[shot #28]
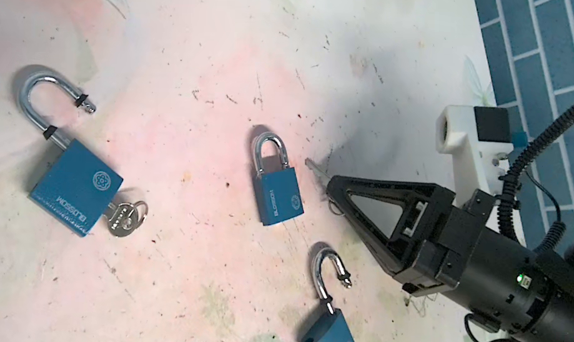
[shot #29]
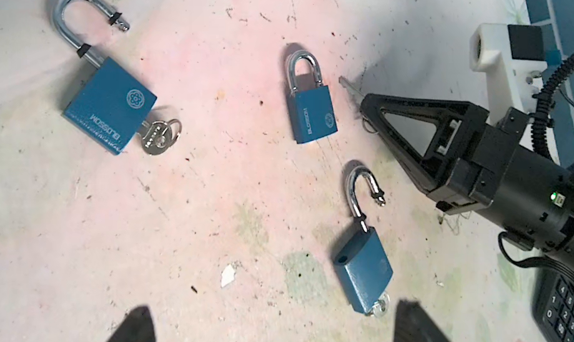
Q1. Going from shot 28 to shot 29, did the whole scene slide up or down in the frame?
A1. Up.

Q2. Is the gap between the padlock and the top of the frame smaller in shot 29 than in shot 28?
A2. Yes.

